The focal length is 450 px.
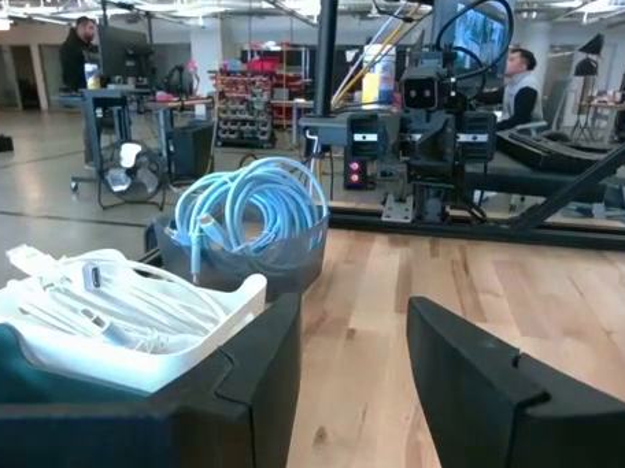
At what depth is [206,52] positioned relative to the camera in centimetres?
379.4

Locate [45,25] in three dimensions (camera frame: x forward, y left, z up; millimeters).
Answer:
(4026, 2429, 1904)

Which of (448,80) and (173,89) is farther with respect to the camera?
(173,89)

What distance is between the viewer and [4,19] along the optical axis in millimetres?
3988

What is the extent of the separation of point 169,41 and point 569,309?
4.046 metres

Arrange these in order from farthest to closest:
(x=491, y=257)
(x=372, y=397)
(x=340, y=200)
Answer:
(x=340, y=200) > (x=491, y=257) > (x=372, y=397)

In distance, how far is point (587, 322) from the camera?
0.371 meters

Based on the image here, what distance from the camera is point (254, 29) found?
371.2 centimetres

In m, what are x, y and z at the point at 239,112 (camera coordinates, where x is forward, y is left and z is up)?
(3.717, 0.613, 1.013)

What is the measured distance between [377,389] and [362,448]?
0.049 m

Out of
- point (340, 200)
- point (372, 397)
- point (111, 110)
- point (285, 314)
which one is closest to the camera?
point (285, 314)

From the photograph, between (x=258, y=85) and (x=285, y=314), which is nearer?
(x=285, y=314)

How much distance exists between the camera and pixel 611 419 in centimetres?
4.2

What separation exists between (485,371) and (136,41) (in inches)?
154.15

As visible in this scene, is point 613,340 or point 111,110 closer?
point 613,340

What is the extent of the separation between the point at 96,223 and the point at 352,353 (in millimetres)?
2650

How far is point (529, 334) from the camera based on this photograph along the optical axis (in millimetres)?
358

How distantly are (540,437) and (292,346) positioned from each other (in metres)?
0.048

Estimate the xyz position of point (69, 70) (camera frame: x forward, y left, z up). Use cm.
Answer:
(382.9, 210.6, 141.8)

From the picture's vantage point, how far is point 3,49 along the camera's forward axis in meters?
4.104

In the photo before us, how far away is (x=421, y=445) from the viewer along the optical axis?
0.262 metres

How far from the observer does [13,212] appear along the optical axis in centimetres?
280.1

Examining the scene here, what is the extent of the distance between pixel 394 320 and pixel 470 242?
0.189m
